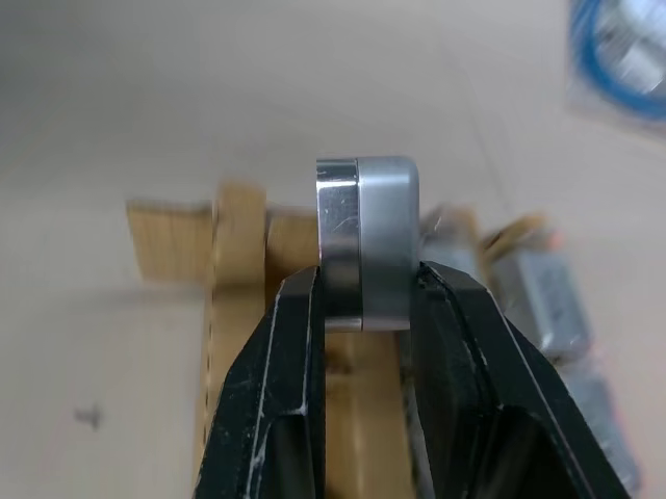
Measure the straight-line distance from point (457, 479) to point (585, 101). (Unit: inches)
12.4 inches
How distant is point (480, 153) from point (149, 256) in inches?
7.5 inches
What's the range from the camera to point (457, 479) in inches?
2.5 inches
Which one is closer up, point (585, 101) or point (149, 256)?
Point (149, 256)
Along the viewing direction, how far away is point (480, 153) in inches?
9.4 inches
